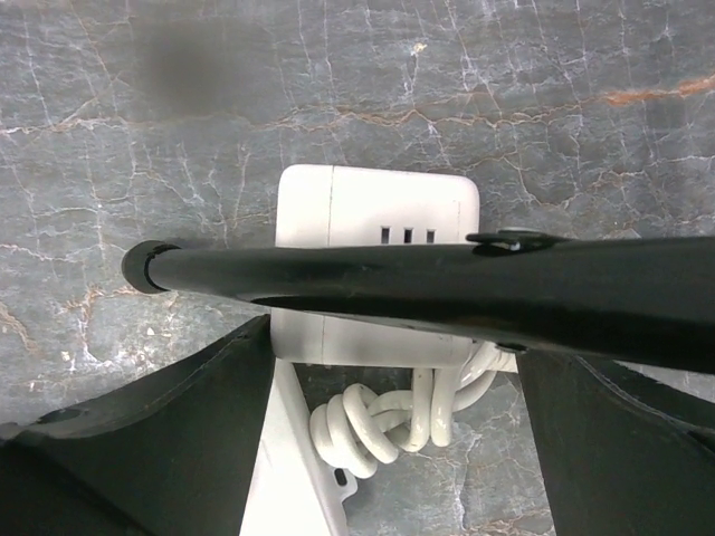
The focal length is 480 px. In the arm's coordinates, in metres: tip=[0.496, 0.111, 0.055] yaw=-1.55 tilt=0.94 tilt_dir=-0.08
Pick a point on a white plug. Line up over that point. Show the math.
White plug: pixel (344, 206)
Spot straight below the gripper: (396, 325)
Offset right in the picture ≈ -0.015 m
Offset up in the picture ≈ 0.034 m
Picture right, in the arm's axes = (cos(yaw), sin(yaw)) = (cos(-1.55), sin(-1.55)) = (0.021, -1.000)
Picture up, in the arm's axes = (-sin(yaw), cos(yaw)) = (1.000, 0.021)
Move = offset right * picture right + offset up * picture up = -0.015 * (0.021, -1.000) + 0.034 * (1.000, 0.021) = (0.034, 0.016) m
New position = tip + move = (0.496, 0.111) + (0.034, 0.016) = (0.530, 0.127) m
Distance to move = sqrt(0.034^2 + 0.016^2) = 0.038 m
Lined up before the move (within 0.02 m)? 0.038 >= 0.02, so no
